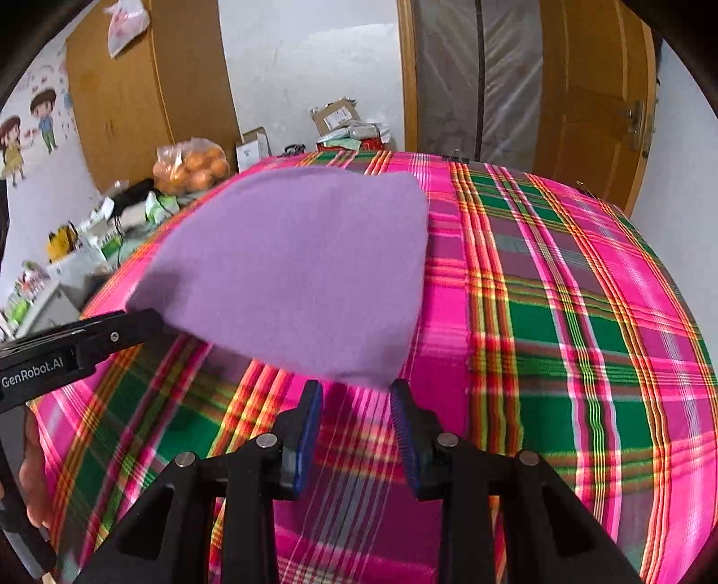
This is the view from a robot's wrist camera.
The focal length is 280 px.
pixel (x=377, y=147) depth estimate ... 110.9 cm
camera depth of pixel (x=387, y=234) ... 16.8 cm
estimated 3D distance, pixel (x=514, y=444) to pixel (x=454, y=129) ... 178.6 cm
depth at pixel (x=387, y=318) ... 13.0 cm
pixel (x=387, y=318) distance from pixel (x=387, y=234) ... 6.5 cm
est. distance pixel (x=457, y=197) to pixel (x=546, y=316) ... 19.5 cm
depth order pixel (x=514, y=444) vs pixel (x=457, y=197) - farther ... Pixel (x=457, y=197)
